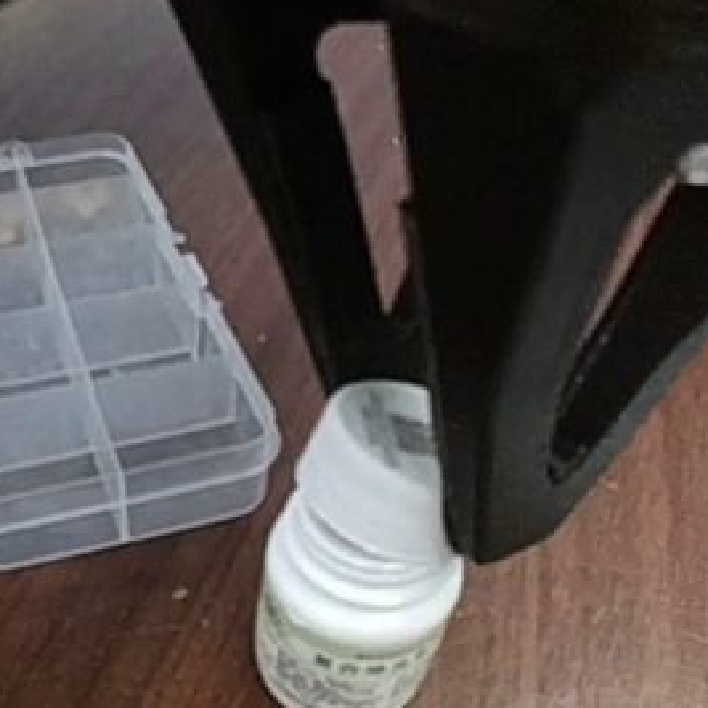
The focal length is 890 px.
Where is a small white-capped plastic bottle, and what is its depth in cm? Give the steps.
Pixel: (361, 587)
Edge pixels: (279, 520), (459, 591)
Size in pixels = √((459 − 279)² + (591 − 520)²) = 193 px
Actual size ≈ 2.7 cm
Depth = focal length × actual size / size in pixels = 890 × 2.7 / 193 = 12.5 cm
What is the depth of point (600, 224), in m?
0.062
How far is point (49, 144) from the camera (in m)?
0.267
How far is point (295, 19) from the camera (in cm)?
9.6
